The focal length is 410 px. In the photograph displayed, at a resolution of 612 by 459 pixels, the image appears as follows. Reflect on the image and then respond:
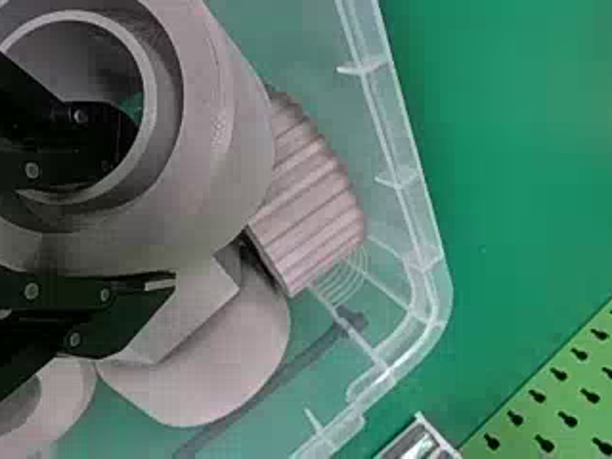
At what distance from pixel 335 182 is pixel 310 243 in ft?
0.099

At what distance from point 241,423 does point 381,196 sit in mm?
141

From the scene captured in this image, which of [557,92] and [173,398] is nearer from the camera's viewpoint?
[173,398]

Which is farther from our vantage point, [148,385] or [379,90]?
[148,385]

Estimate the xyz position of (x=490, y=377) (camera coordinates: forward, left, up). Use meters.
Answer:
(0.550, -0.257, -0.206)

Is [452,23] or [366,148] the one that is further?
[452,23]

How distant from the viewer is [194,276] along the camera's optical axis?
0.605 feet

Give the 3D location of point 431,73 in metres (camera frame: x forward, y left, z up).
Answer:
(0.328, -0.102, 0.127)

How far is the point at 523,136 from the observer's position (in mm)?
405

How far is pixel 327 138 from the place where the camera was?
0.184 metres

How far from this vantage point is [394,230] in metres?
0.189

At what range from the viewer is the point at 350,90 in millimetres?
151

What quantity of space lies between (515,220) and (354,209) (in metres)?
0.333

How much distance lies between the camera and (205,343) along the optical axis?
0.633 ft

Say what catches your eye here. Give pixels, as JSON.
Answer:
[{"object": "thick-walled gray ring", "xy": [226, 153]}]

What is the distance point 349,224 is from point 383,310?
6.3cm

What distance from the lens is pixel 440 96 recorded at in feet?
1.119

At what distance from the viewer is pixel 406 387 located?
1.528ft
